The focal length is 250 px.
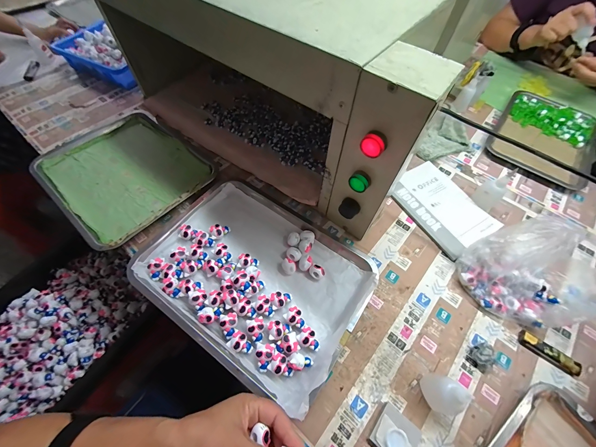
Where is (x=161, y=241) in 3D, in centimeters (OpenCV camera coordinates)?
(-23.7, 3.0, 44.0)

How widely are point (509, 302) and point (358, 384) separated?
0.275 metres

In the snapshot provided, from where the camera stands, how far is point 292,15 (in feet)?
1.026

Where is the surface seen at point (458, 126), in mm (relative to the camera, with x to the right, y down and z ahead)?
(385, -232, 607)

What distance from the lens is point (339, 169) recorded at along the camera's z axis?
37.7cm

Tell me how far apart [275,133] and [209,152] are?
0.508 ft

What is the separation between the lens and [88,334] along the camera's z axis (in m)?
0.520

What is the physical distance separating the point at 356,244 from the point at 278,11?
0.362 m

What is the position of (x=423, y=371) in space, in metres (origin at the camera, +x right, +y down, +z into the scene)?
(0.181, 0.213, 0.366)

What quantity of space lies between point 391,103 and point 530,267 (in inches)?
14.41

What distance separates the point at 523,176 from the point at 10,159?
4.620 feet

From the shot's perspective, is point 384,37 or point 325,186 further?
point 325,186

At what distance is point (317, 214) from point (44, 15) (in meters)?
1.381

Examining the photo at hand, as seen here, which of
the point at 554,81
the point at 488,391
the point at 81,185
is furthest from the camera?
the point at 554,81

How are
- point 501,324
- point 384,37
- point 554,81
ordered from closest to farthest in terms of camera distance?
1. point 384,37
2. point 501,324
3. point 554,81

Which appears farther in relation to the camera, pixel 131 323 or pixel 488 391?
pixel 131 323

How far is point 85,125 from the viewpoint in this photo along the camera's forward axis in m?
0.615

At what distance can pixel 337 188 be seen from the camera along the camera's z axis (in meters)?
0.411

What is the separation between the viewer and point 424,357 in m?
0.376

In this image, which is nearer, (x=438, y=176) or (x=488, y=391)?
(x=488, y=391)

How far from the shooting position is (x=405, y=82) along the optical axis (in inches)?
9.57

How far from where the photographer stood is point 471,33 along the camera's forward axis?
60.1cm

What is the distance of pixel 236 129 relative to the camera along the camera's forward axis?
0.586 meters
